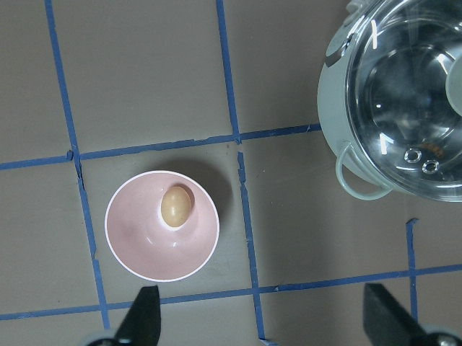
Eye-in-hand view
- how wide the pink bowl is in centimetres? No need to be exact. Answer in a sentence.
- The real-world width of the pink bowl is close to 15 cm.
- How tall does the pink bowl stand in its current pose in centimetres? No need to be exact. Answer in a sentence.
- The pink bowl stands 6 cm high.
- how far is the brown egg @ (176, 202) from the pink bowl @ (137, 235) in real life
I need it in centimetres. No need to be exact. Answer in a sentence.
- Measured point to point, the pink bowl @ (137, 235) and the brown egg @ (176, 202) are 8 cm apart.
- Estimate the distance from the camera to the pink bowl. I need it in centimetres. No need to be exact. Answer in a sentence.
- In this image, the depth of the pink bowl is roughly 48 cm.
